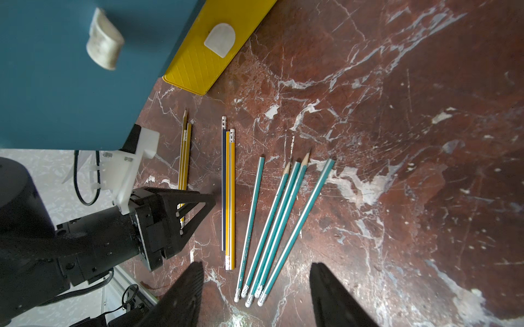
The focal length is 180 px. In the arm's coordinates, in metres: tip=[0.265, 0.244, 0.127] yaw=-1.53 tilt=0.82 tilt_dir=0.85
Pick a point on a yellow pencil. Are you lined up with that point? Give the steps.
Yellow pencil: pixel (232, 133)
Spot straight below the gripper: (329, 223)
Gap right in the picture: about -0.134 m
Gap up in the picture: about 0.105 m
Picture right, in the arm's axes = (cos(yaw), sin(yaw)) = (cos(-1.53), sin(-1.53)) = (0.041, -0.999)
Picture up, in the arm's axes = (-sin(yaw), cos(yaw)) = (0.999, 0.041)
Move = gap right * picture right + gap up * picture up = -0.134 * (0.041, -0.999) + 0.105 * (0.999, 0.041) = (0.099, 0.138) m
Target = tip + move = (0.265, 0.244) + (0.099, 0.138) = (0.364, 0.382) m
Length of the move = sqrt(0.099^2 + 0.138^2) = 0.170 m
Lined up (within 0.02 m)? 0.170 >= 0.02, so no
